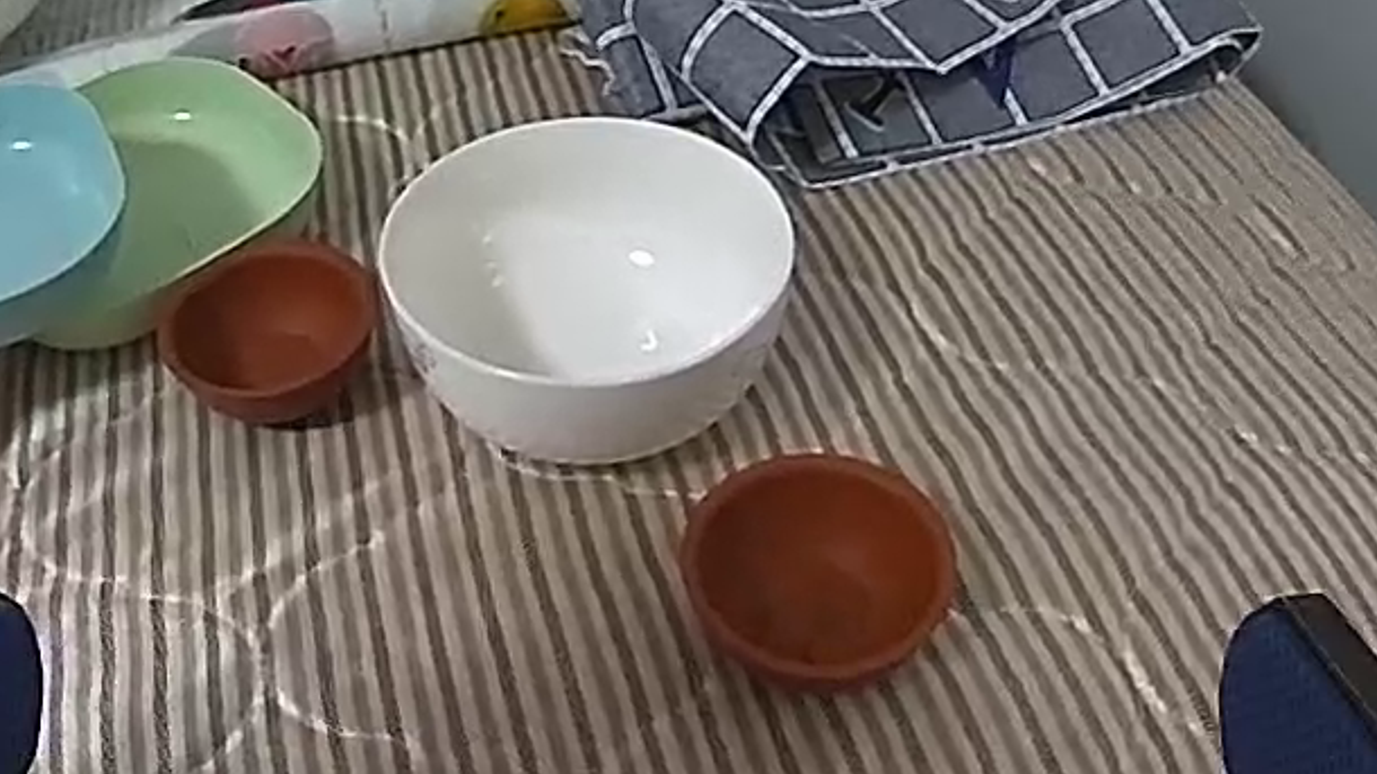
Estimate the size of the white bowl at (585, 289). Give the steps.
Real span ≈ 12.1 cm
Opposite edges: (382, 292), (793, 292)
Span in pixels = 793 - 382 = 411 px
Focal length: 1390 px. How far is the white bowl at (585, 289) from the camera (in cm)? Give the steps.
Depth = focal length · real span / span in pixels = 1390 · 12.1 / 411 = 40.9 cm
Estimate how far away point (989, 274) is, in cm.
48.0
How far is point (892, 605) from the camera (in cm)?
35.4
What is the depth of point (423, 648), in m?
0.366
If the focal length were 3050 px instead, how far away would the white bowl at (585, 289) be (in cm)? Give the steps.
Depth = focal length · real span / span in pixels = 3050 · 12.1 / 411 = 89.8 cm
